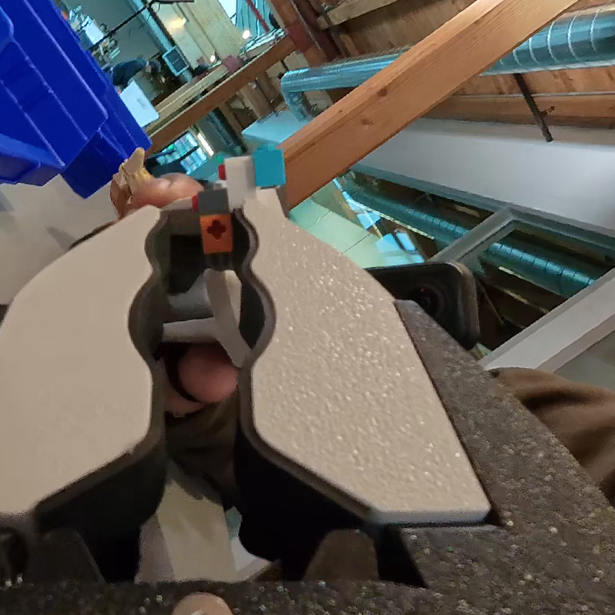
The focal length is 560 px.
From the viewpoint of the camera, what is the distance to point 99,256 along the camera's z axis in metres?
0.100

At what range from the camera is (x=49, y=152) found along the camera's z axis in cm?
37.0

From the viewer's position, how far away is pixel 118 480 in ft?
0.224

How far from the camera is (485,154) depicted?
412.1 centimetres

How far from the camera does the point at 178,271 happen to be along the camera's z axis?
0.769 feet

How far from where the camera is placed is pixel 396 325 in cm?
9.5

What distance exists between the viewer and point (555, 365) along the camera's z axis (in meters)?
2.579

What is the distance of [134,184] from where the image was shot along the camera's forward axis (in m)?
0.449
